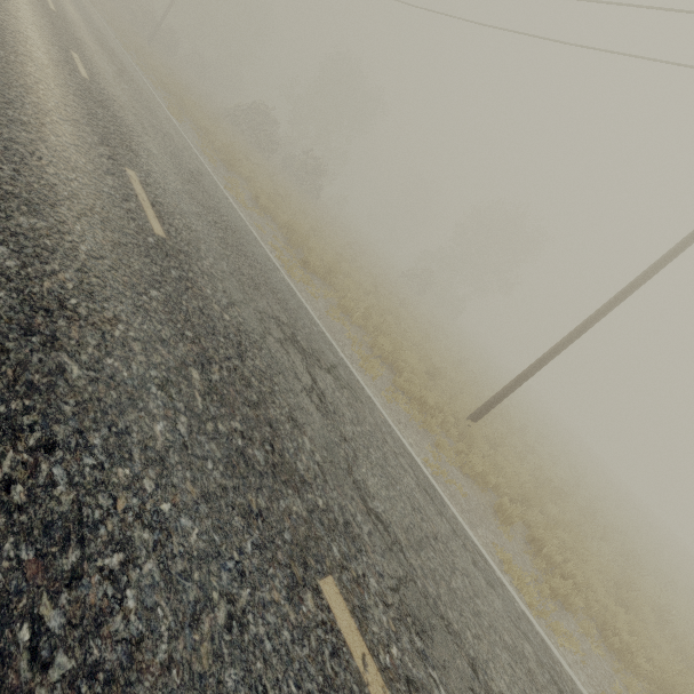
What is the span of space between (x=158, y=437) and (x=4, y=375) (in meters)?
1.07

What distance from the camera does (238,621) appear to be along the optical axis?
2295 millimetres

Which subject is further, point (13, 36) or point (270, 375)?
point (13, 36)

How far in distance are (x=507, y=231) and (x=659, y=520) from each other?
32293 mm

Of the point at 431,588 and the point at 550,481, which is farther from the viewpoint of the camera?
the point at 550,481

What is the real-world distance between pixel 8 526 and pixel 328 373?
4709 mm

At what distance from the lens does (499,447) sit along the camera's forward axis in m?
11.1

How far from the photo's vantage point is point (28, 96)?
5974mm

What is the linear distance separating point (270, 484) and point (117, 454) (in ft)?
4.31

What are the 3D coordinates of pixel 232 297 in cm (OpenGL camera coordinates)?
(-180, 77, -575)

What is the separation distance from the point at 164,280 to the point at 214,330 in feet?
3.06

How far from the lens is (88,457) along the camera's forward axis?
2.40 m

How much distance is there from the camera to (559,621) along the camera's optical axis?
6063 millimetres

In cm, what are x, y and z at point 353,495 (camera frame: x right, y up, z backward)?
(8, -168, -414)

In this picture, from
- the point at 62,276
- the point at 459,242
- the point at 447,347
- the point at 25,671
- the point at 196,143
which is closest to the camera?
the point at 25,671

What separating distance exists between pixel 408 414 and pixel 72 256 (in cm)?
680

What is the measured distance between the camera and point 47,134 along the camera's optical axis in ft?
17.9

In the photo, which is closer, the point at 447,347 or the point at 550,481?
the point at 550,481

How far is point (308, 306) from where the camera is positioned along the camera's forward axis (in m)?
8.56

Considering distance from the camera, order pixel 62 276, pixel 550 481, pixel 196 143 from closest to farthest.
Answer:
pixel 62 276, pixel 550 481, pixel 196 143

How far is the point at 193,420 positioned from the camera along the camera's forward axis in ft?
10.8

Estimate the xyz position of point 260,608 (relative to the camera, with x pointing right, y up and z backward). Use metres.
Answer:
(-0.58, -1.76, -2.45)

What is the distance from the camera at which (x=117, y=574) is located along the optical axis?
204 centimetres
